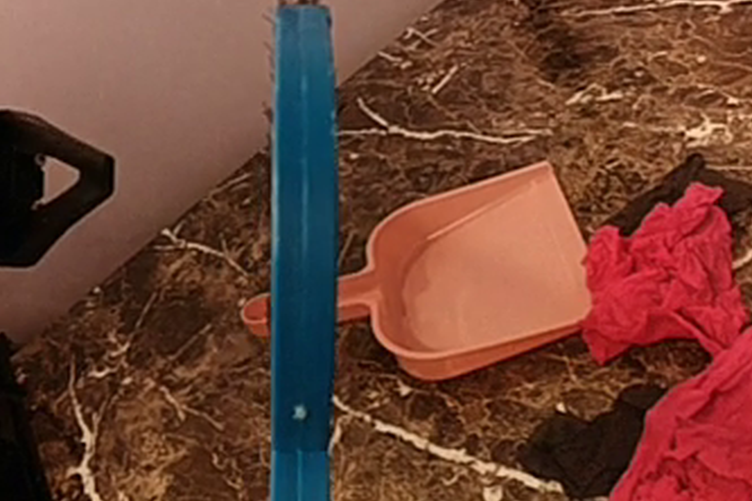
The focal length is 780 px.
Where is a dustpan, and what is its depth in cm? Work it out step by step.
Position in the image: (475, 280)
Opposite edges: (351, 320), (580, 237)
Size in pixels = sqrt((580 - 351)^2 + (320 - 237)^2) = 244 px
Physical size ≈ 14.1 cm
Depth = focal length * physical size / size in pixels = 780 * 14.1 / 244 = 45.1 cm
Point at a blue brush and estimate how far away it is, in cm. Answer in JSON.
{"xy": [303, 116], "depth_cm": 9.4}
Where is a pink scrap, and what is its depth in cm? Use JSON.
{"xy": [660, 285], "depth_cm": 34.2}
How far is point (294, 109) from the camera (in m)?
0.095
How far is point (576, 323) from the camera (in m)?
0.362
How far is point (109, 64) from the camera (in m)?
0.704
